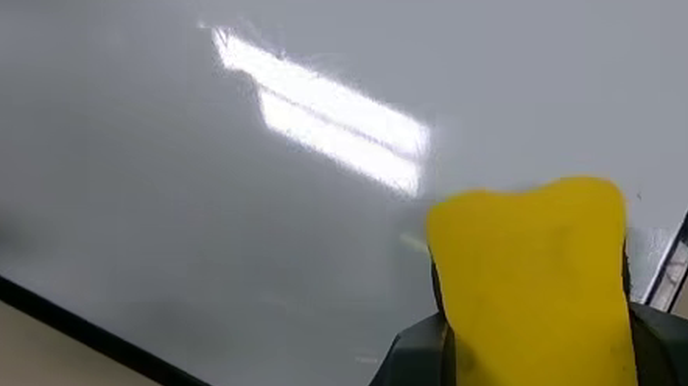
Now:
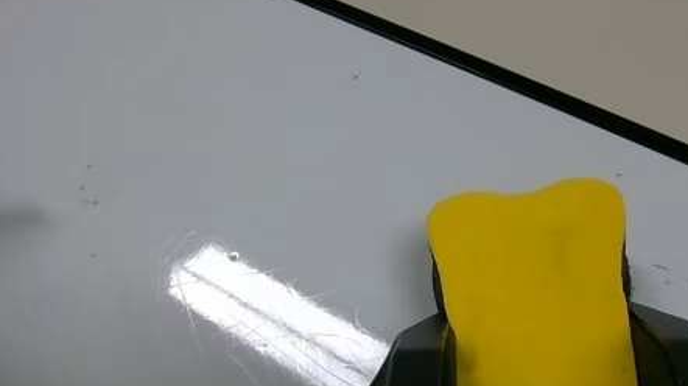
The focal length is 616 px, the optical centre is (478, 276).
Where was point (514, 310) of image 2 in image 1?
moved
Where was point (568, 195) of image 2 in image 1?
moved
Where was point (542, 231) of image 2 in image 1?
moved
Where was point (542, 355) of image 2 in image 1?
moved
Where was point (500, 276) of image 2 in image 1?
moved
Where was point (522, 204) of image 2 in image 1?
moved
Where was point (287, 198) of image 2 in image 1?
out of view
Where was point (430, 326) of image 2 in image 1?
on the gripper
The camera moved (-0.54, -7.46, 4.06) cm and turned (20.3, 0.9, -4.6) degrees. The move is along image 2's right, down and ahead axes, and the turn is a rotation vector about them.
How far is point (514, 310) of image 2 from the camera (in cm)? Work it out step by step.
Match in image 1: it moved, so can't triangulate
Estimated depth ≈ 9.6 cm
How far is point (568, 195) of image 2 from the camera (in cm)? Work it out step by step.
Match in image 1: it moved, so can't triangulate
Estimated depth ≈ 10.8 cm
